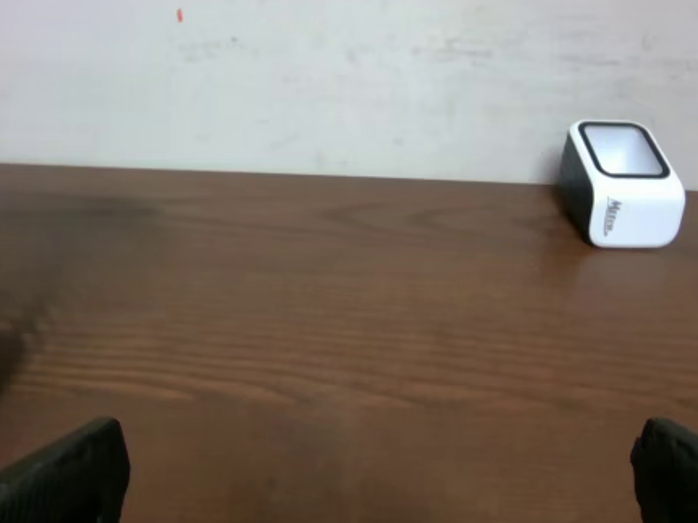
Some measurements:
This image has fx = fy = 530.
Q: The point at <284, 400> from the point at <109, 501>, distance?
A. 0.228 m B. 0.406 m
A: A. 0.228 m
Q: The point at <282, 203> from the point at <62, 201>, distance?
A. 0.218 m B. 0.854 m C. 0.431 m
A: A. 0.218 m
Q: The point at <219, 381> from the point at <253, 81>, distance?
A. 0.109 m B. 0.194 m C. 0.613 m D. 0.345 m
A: D. 0.345 m
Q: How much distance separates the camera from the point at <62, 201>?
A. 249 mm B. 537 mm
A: B. 537 mm
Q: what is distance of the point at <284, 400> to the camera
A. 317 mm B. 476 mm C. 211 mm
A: A. 317 mm
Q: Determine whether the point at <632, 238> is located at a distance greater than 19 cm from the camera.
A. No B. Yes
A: B. Yes
